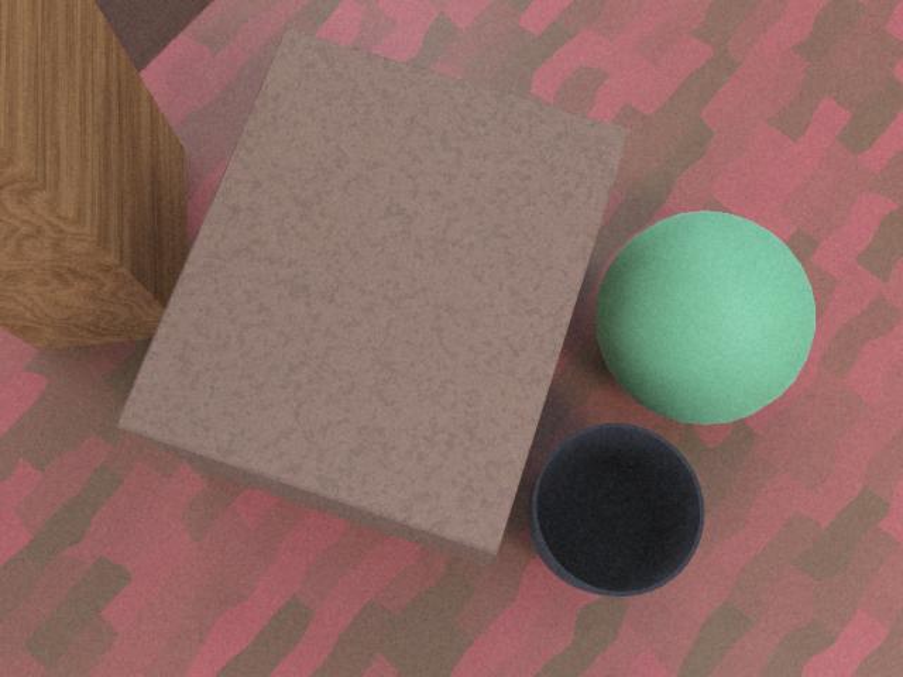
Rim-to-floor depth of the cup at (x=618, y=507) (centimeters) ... 5.4 cm
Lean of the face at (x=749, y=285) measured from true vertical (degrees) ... 81 degrees
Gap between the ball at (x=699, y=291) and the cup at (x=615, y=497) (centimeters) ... 1.3 cm
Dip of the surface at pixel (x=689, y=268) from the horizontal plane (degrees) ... 23 degrees
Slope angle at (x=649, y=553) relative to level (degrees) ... 81 degrees
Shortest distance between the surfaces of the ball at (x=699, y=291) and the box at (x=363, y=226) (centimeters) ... 0.7 cm
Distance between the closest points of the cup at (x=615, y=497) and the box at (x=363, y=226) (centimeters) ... 0.5 cm
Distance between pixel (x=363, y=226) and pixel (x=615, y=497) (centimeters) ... 13.1 cm
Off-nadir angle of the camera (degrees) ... 15 degrees
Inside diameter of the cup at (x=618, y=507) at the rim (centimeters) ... 4.5 cm
